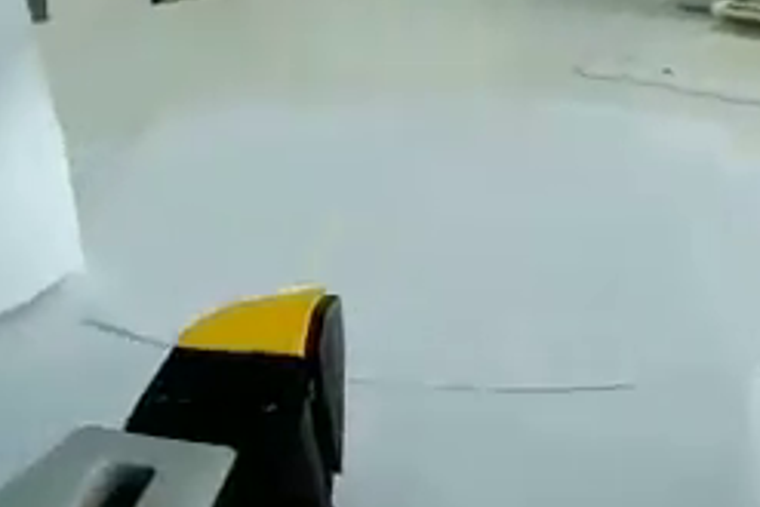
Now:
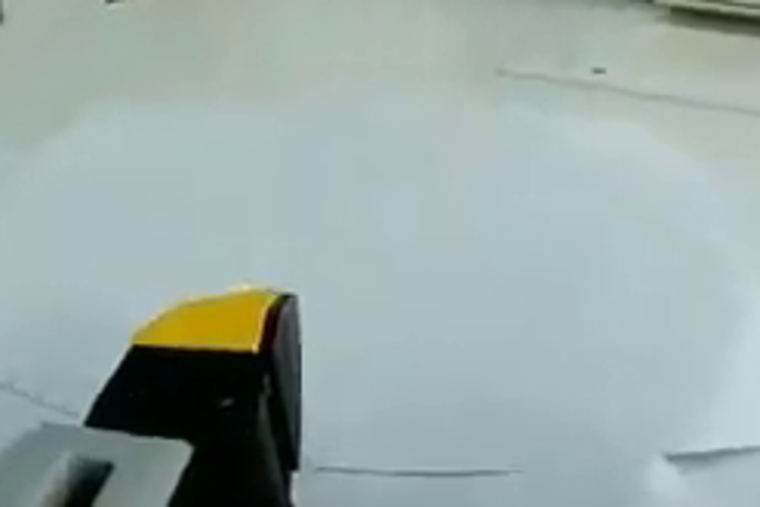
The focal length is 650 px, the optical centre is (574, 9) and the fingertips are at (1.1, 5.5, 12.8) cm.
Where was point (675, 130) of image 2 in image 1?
[731, 129]
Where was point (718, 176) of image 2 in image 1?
out of view
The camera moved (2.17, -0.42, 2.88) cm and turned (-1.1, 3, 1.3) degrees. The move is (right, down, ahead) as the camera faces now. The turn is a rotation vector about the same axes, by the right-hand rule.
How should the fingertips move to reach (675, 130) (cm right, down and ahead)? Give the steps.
Same point in image 1: (731, 129)
Lens distortion: too large to triangulate
Depth ≈ 31.6 cm
Right of the camera = (x − centre x) × depth ÷ focal length = (675 − 574) × 31.6 ÷ 650 = 4.9 cm
Down from the camera = (y − centre y) × depth ÷ focal length = (130 − 9) × 31.6 ÷ 650 = 5.9 cm
From the fingertips = (right, down, depth) − fingertips = (4.9, 5.9, 31.6) − (1.1, 5.5, 12.8) = (3.8, 0.4, 18.8) cm
Between the fingers? no
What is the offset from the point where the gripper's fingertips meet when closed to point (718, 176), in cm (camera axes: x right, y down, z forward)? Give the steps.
Same point in image 1: out of view, so can't triangulate
Depth ≈ 26.1 cm
Right of the camera ≈ 6.0 cm
Down from the camera ≈ 7.0 cm
From the fingertips = (right, down, depth) − fingertips = (6.0, 7.0, 26.1) − (1.1, 5.5, 12.8) = (4.9, 1.5, 13.3) cm
Between the fingers? no
